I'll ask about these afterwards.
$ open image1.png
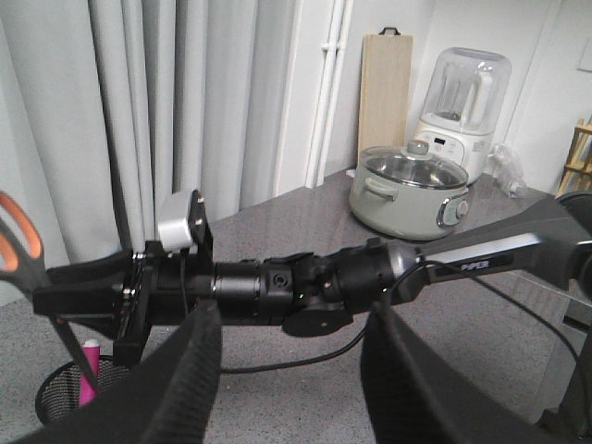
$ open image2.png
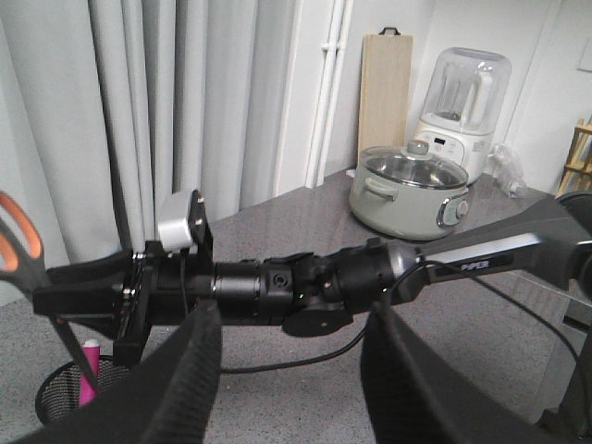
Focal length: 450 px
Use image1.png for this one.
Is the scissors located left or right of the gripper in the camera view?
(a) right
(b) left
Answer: b
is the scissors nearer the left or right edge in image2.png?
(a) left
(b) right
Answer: a
